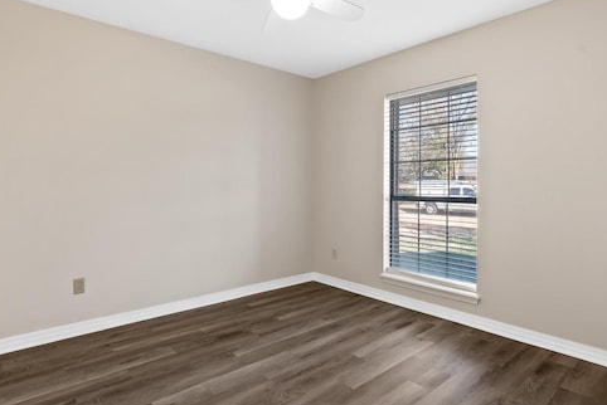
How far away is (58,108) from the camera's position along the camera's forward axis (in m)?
2.73

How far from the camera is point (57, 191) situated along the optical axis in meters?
2.76

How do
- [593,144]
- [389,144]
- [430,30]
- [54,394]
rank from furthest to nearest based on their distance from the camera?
[389,144] > [430,30] > [593,144] > [54,394]

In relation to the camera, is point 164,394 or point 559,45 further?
point 559,45

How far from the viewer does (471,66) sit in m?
3.12

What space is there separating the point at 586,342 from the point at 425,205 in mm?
1526

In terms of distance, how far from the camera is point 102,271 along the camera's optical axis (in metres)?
3.00

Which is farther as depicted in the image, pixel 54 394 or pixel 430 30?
pixel 430 30

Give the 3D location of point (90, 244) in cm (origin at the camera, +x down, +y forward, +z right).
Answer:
(32, 293, -168)

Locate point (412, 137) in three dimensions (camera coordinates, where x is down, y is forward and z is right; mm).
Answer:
(-646, 3697, 1062)

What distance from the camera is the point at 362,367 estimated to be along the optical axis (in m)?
2.51

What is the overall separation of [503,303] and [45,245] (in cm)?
348

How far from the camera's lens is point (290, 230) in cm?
441

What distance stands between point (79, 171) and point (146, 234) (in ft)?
2.44

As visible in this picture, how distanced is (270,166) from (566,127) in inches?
105

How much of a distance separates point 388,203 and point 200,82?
2.24 metres

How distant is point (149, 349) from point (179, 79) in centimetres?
228

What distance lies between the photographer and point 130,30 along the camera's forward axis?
10.0 feet

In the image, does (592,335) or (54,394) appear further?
(592,335)

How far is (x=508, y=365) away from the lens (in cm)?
256

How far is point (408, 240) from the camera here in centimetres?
380

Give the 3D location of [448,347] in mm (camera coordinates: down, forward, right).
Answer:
(1028, 2807, 1034)

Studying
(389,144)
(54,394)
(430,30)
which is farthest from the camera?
(389,144)
